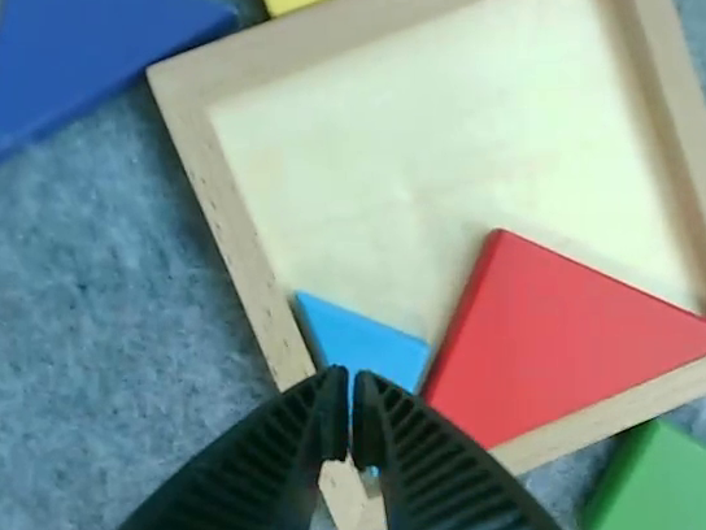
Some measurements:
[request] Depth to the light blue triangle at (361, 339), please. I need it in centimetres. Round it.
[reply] About 14 centimeters.
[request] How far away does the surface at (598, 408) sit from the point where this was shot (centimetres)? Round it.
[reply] Roughly 14 centimeters.
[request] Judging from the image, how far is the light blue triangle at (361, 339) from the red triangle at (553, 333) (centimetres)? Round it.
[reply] Somewhere around 5 centimeters.
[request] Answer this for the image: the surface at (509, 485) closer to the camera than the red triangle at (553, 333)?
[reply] Yes.
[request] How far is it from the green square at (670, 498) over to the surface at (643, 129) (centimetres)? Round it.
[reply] That's roughly 9 centimeters.
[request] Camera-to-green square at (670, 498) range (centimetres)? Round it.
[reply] Its depth is about 14 centimeters.
